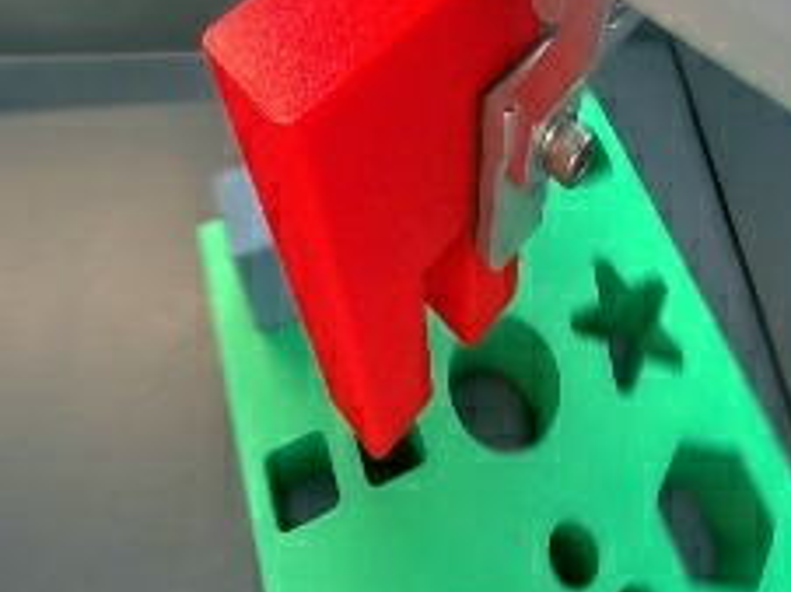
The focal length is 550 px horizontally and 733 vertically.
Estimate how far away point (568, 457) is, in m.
0.243
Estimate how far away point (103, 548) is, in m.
0.260
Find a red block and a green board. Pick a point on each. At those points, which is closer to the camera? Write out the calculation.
Red block: at (355, 82), depth ≈ 9.7 cm
Green board: at (652, 541), depth ≈ 23.2 cm
Depths: 9.7 < 23.2
Closer: red block
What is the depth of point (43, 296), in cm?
30.4
